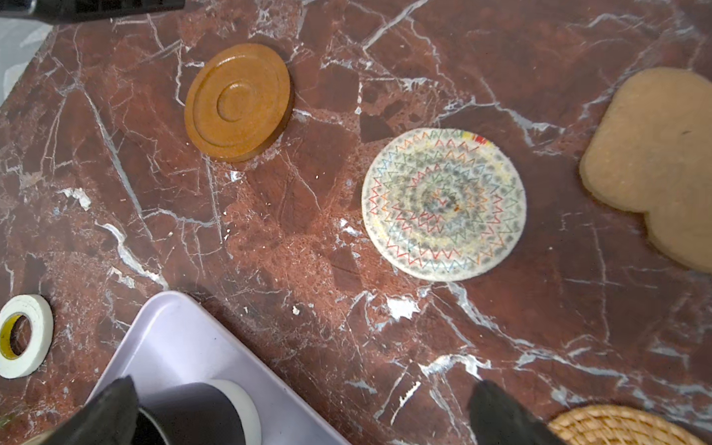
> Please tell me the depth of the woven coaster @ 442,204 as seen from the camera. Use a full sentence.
In this image, the depth of the woven coaster @ 442,204 is roughly 25.1 centimeters.
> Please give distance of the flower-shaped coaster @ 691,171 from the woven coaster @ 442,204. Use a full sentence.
The distance separating the flower-shaped coaster @ 691,171 and the woven coaster @ 442,204 is roughly 13.6 centimeters.
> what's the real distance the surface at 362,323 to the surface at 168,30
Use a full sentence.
The segment joining the surface at 362,323 and the surface at 168,30 has a length of 35.5 centimeters.
